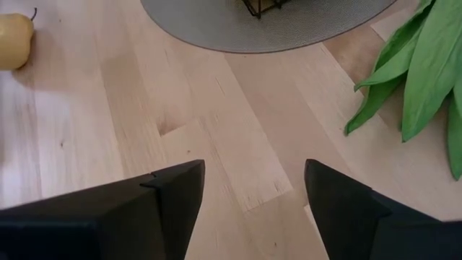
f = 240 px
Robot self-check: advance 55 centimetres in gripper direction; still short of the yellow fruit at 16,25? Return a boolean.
false
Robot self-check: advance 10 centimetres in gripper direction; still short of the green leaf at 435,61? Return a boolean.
false
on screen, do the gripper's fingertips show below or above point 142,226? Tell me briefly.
The gripper's fingertips appear above point 142,226 in the shot.
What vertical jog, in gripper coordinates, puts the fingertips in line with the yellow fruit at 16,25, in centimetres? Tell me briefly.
Shift 7.5 centimetres up.
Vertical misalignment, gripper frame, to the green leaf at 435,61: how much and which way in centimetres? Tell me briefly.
4.3 centimetres up relative to the gripper axis.
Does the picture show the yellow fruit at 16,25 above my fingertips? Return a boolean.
True.
